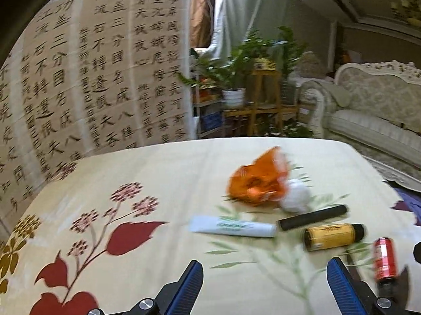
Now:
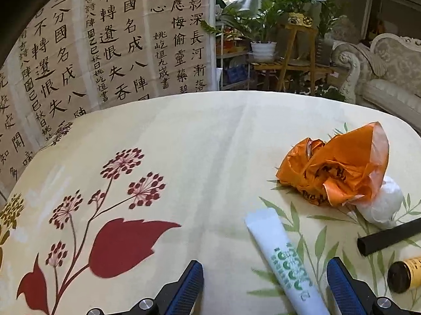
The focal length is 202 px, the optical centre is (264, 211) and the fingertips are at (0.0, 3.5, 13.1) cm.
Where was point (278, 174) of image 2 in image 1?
[227, 190]
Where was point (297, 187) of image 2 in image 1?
[237, 196]
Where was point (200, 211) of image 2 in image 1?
[180, 215]
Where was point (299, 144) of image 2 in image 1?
[237, 171]
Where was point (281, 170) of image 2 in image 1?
[228, 187]
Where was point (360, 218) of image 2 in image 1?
[282, 210]
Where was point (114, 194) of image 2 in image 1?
[123, 210]
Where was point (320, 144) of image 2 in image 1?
[248, 168]
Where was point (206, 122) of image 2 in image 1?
[182, 163]
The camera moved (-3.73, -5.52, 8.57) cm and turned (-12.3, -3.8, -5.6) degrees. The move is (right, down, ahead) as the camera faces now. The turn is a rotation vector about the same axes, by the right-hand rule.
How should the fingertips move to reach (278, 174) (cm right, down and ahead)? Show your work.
Match in image 1: (227, 190)
Lens distortion: small
With the camera's turn undone = (227, 190) rotated by (12.3, 3.8, 5.6) degrees = (244, 142)
Parallax in x = 244 - 278 = -34 px
Pixels from centre = 244 - 264 = -20 px
Depth = (focal length * move right - pixels from centre * move ahead) / parallax = (202 * (-3.73) - (-20) * 8.57) / (-34) = (-753.46 - (-171.4)) / (-34) = -582.06 / (-34) = 17.1 cm
Right of the camera = (x - centre x) * depth / focal length = (278 - 264) * 17.1 / 202 = 1.2 cm
Down from the camera = (y - centre y) * depth / focal length = (174 - 211) * 17.1 / 202 = -3.1 cm
From the fingertips = (right, down, depth) - fingertips = (1.2, -3.1, 17.1) - (0.0, 3.5, 13.1) = (1.2, -6.6, 4.0) cm
Between the fingers? no
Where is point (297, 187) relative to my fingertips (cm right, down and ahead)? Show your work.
Match in image 1: (237, 196)
Lens distortion: small
With the camera's turn undone = (237, 196) rotated by (12.3, 3.8, 5.6) degrees = (254, 149)
Parallax in x = 254 - 297 = -43 px
Pixels from centre = 254 - 264 = -10 px
Depth = (focal length * move right - pixels from centre * move ahead) / parallax = (202 * (-3.73) - (-10) * 8.57) / (-43) = (-753.46 - (-85.7)) / (-43) = -667.76 / (-43) = 15.5 cm
Right of the camera = (x - centre x) * depth / focal length = (297 - 264) * 15.5 / 202 = 2.5 cm
Down from the camera = (y - centre y) * depth / focal length = (187 - 211) * 15.5 / 202 = -1.8 cm
From the fingertips = (right, down, depth) - fingertips = (2.5, -1.8, 15.5) - (0.0, 3.5, 13.1) = (2.5, -5.3, 2.4) cm
Between the fingers? no
